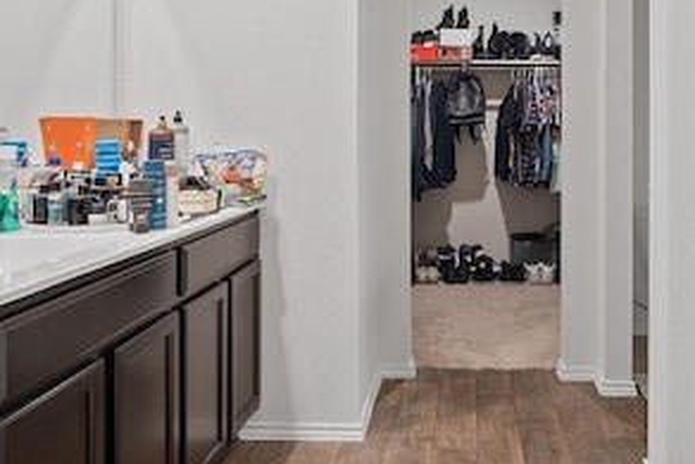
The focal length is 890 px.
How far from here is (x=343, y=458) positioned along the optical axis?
10.7 ft

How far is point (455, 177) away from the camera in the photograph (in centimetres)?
633

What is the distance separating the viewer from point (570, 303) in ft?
13.5

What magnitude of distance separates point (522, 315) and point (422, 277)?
1.08m

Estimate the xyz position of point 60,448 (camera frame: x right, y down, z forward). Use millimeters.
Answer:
(-535, 403, 1802)

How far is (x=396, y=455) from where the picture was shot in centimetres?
326

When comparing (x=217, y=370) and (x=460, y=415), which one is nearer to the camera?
(x=217, y=370)

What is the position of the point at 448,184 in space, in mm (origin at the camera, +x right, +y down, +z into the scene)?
(730, -344, 6352)

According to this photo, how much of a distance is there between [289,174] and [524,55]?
308 centimetres

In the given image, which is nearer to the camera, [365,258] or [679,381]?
[679,381]

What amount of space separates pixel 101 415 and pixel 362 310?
1.64 metres

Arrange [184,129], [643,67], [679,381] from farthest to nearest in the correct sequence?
[643,67] → [184,129] → [679,381]

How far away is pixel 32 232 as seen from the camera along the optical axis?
2488 millimetres

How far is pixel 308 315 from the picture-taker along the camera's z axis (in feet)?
11.2

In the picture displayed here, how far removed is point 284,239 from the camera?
3.41 m

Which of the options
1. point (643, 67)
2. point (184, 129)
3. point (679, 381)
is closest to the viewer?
point (679, 381)

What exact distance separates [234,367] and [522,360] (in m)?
1.89

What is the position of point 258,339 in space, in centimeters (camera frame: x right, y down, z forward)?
(-32, 39, 338)

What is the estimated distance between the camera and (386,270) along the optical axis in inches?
164

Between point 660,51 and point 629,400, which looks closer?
point 660,51

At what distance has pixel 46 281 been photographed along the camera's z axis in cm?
170

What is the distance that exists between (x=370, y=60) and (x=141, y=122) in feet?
3.17

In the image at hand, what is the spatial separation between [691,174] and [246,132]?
63.8 inches
